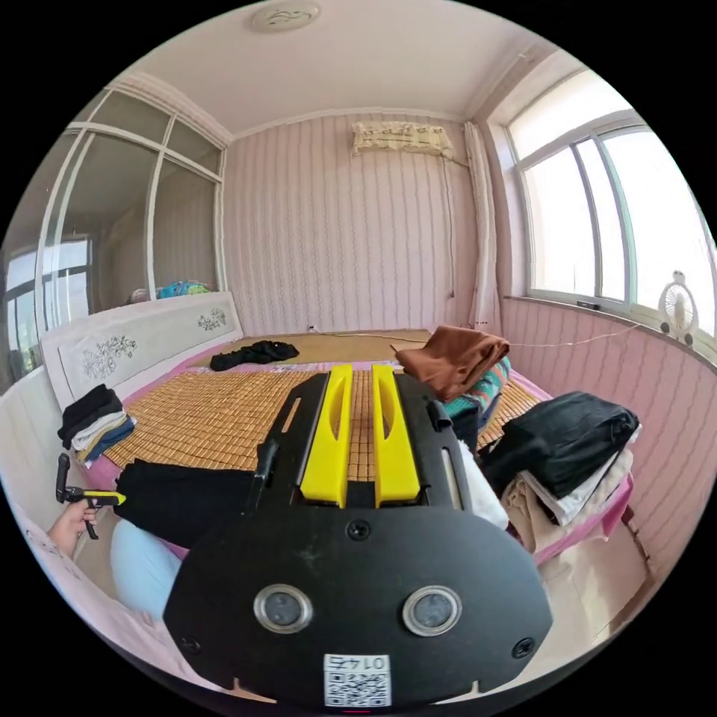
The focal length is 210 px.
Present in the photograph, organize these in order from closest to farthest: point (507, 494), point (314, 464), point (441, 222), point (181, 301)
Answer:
point (314, 464) < point (507, 494) < point (181, 301) < point (441, 222)

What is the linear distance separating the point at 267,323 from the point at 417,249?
1886 mm

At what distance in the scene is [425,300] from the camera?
2.20 m

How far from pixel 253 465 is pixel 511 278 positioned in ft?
8.08

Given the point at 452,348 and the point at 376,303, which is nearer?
the point at 452,348

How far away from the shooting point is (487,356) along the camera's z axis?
21.31 inches

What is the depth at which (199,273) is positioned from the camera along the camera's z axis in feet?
6.43

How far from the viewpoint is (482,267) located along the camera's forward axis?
1.86 metres

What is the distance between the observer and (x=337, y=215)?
1.90 meters

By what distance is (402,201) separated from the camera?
1.85 m

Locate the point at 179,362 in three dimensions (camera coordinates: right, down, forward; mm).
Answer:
(-1485, -31, 1357)

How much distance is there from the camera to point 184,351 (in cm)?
143.9

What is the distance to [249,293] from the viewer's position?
2.16 meters

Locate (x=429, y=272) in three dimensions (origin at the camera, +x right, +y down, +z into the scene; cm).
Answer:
(75.1, -103.1, 211.2)

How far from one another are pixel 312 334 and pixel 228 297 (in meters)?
1.10

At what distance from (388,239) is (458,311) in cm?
112.6

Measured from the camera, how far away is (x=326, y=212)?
1886 mm

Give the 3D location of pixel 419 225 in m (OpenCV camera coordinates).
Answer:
(0.639, -1.532, 1.944)

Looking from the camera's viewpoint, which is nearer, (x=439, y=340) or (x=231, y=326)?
(x=439, y=340)

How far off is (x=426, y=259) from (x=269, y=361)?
189.6 centimetres

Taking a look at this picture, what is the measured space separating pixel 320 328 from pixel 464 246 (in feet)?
6.25

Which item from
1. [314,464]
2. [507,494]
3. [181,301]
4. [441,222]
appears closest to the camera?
[314,464]

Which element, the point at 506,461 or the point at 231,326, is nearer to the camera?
the point at 506,461
